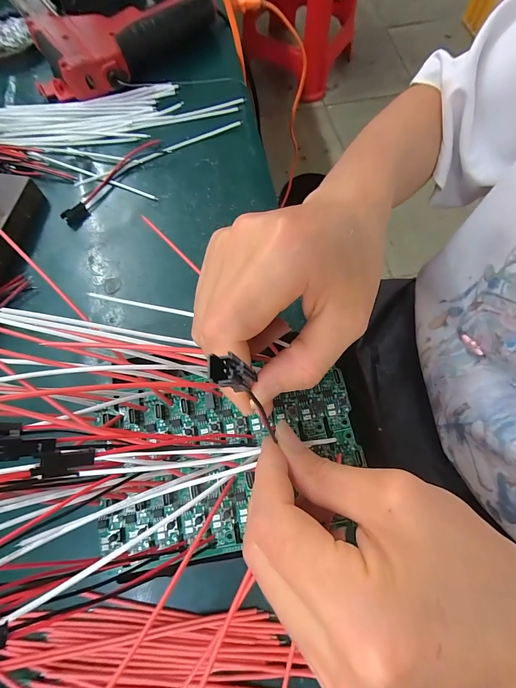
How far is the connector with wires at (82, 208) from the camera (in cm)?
25.9
